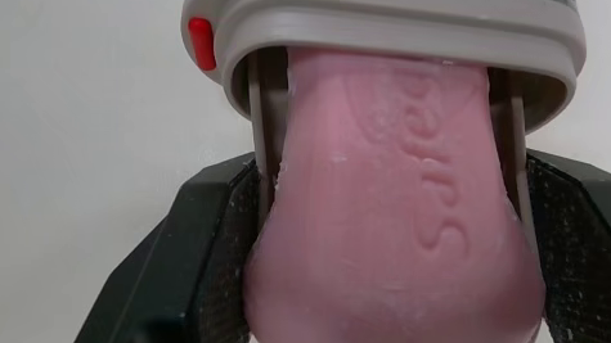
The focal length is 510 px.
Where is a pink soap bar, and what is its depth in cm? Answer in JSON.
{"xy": [392, 271], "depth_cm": 7.0}
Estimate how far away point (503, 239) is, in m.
0.075
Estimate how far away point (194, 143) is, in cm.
13.9
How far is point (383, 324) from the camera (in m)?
0.069
